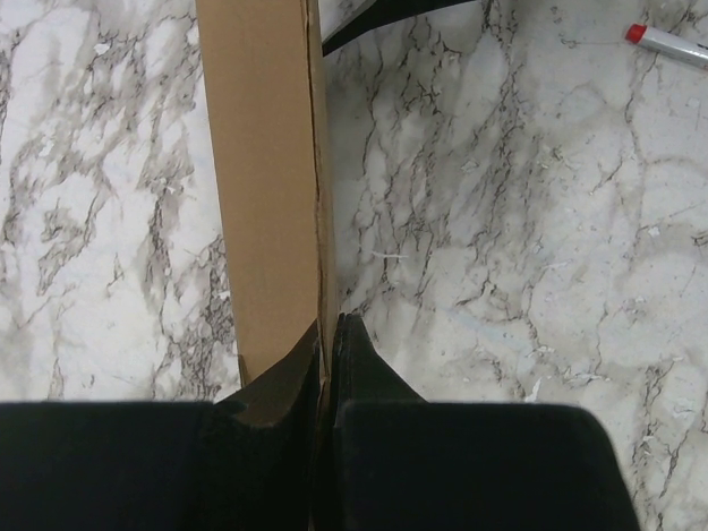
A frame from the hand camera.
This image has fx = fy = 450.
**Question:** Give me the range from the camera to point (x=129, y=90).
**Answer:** 32.7 centimetres.

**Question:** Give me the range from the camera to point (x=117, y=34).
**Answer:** 32.7 centimetres.

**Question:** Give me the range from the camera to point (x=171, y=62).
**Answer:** 32.2 centimetres.

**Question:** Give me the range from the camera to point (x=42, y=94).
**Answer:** 33.7 centimetres.

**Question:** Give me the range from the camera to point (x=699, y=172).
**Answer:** 27.3 centimetres.

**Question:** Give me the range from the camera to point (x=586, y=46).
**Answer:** 28.1 centimetres.

